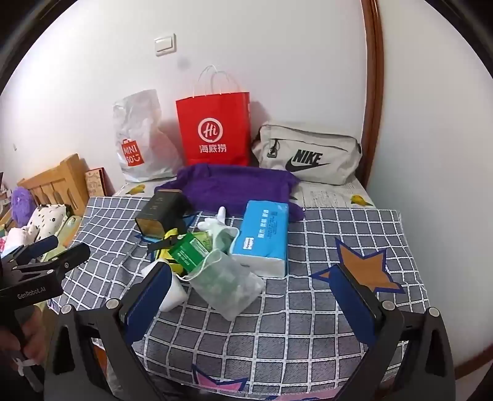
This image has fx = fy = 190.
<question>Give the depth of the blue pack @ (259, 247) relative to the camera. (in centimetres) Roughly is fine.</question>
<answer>31</answer>
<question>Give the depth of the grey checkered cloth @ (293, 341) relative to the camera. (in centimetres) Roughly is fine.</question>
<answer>22</answer>
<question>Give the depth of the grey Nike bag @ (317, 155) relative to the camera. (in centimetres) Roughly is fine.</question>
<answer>56</answer>
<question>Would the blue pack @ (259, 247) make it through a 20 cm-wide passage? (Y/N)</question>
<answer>Y</answer>
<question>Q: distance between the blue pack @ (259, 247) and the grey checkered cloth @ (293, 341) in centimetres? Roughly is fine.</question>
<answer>16</answer>
